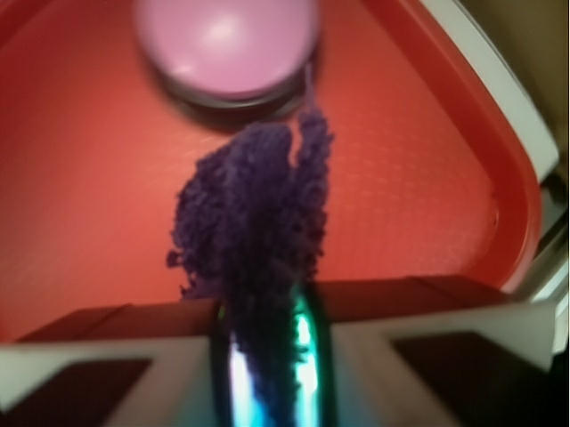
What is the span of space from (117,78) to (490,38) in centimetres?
21.9

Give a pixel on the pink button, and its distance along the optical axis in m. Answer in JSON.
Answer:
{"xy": [227, 40], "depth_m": 0.114}

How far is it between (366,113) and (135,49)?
126 millimetres

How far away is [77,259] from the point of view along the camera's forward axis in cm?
14.9

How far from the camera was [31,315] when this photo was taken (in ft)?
0.48

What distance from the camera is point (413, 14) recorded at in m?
0.14

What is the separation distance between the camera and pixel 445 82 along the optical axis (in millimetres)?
151

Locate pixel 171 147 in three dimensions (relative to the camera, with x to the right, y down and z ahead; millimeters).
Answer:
(-51, -36, 149)

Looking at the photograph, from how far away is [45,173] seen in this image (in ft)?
0.48

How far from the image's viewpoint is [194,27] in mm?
113

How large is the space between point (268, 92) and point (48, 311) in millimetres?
159

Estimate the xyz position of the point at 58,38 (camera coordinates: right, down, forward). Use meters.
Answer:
(-0.114, -0.097, 0.144)

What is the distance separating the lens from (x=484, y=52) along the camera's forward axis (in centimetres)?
16.4

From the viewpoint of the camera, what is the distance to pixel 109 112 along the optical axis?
14.7cm

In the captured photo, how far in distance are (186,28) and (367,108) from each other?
96 millimetres
